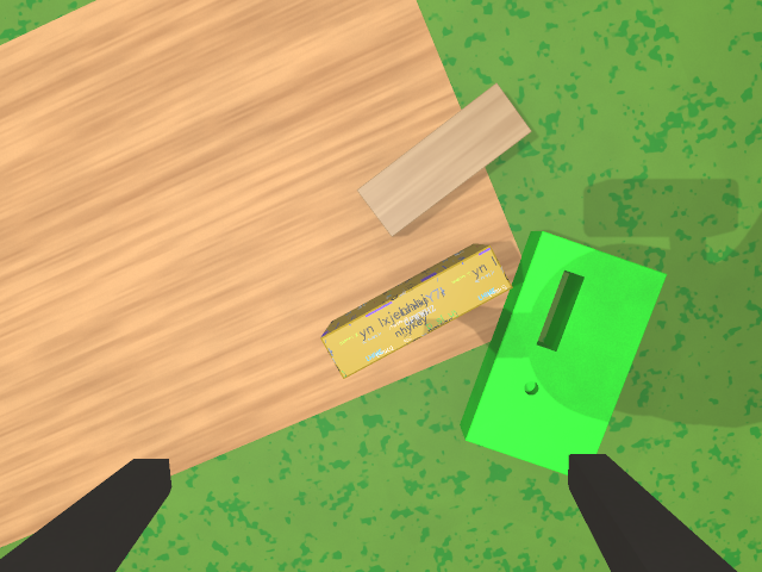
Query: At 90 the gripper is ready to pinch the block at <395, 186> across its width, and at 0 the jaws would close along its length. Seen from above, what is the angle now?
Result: 35 degrees
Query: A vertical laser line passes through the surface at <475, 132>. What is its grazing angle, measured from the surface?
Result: 90 degrees
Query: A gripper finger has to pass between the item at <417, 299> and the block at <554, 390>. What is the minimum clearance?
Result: 11mm
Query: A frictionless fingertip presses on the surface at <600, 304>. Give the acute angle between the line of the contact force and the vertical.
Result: 0 degrees
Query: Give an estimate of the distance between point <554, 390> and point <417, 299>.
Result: 91mm
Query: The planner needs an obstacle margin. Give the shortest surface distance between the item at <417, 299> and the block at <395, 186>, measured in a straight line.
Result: 24mm
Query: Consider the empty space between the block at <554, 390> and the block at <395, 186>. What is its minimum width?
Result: 42mm
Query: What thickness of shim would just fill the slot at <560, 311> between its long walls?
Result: 11mm
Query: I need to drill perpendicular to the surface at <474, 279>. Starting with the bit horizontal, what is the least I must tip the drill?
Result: 90 degrees
